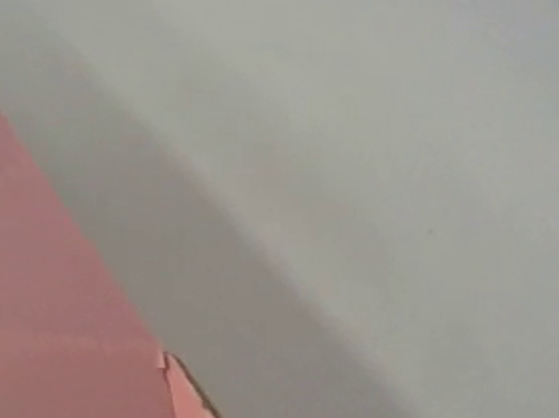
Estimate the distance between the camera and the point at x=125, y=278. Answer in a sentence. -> The camera depth at the point at x=125, y=278 is 13.0in.
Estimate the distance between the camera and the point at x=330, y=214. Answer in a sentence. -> The camera depth at the point at x=330, y=214 is 15.0in.
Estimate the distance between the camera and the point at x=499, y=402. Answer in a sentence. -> The camera depth at the point at x=499, y=402 is 13.5in.
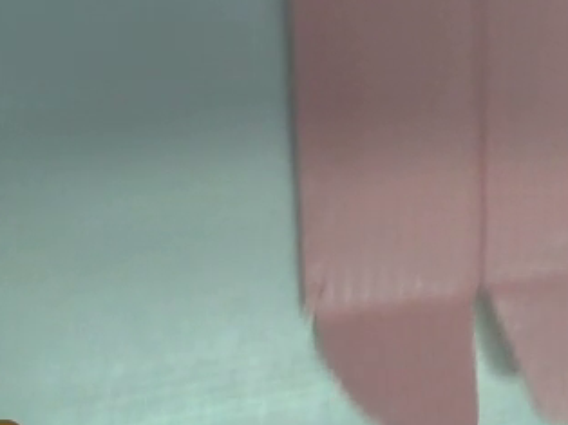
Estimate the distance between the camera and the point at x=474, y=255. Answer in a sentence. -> The camera depth at the point at x=474, y=255 is 6.3in.
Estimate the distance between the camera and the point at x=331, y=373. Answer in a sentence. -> The camera depth at the point at x=331, y=373 is 6.2in.
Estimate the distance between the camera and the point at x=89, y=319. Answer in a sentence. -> The camera depth at the point at x=89, y=319 is 5.6in.
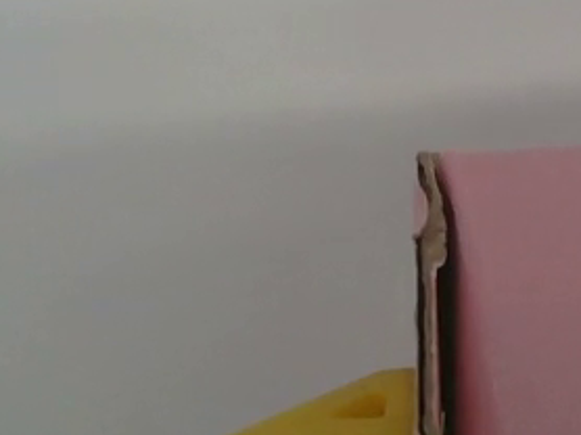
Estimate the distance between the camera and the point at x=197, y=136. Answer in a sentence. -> The camera depth at the point at x=197, y=136 is 10.7in.
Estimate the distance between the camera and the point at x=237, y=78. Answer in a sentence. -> The camera depth at the point at x=237, y=78 is 11.2in.
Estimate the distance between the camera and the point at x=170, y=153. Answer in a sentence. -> The camera depth at the point at x=170, y=153 is 10.6in.
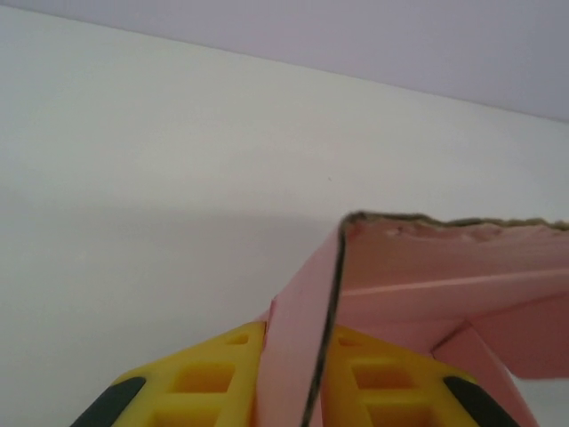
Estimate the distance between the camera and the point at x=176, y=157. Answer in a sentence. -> The camera depth at the point at x=176, y=157 is 11.2in.
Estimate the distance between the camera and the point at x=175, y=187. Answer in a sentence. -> The camera depth at the point at x=175, y=187 is 10.4in.
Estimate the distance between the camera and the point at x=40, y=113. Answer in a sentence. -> The camera depth at the point at x=40, y=113 is 11.0in.
